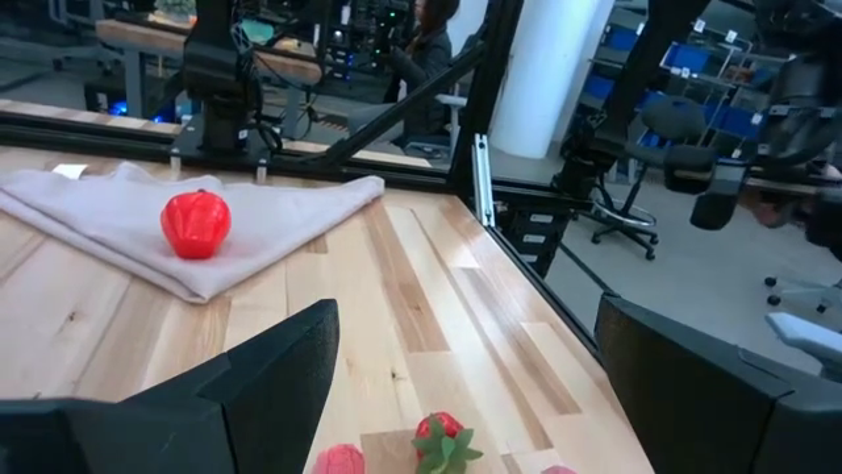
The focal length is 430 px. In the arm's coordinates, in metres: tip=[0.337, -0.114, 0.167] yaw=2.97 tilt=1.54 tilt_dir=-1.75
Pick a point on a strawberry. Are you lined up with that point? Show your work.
Strawberry: pixel (442, 436)
Where the gripper would land, going straight down: below the picture
Gap right in the picture ≈ 0.031 m
Gap up in the picture ≈ 0.094 m
Picture right, in the arm's axes = (cos(yaw), sin(yaw)) = (cos(2.97), sin(2.97)) = (-0.985, 0.171)
Picture up, in the arm's axes = (-sin(yaw), cos(yaw)) = (-0.171, -0.985)
Move = gap right × picture right + gap up × picture up = 0.031 × (-0.985, 0.171) + 0.094 × (-0.171, -0.985) = (-0.047, -0.087) m
Target = tip + move = (0.337, -0.114) + (-0.047, -0.087) = (0.290, -0.201) m
Distance to move = √((-0.047)² + (-0.087)²) = 0.099 m
Lined up (within 0.02 m)? 0.099 ≥ 0.02, so no
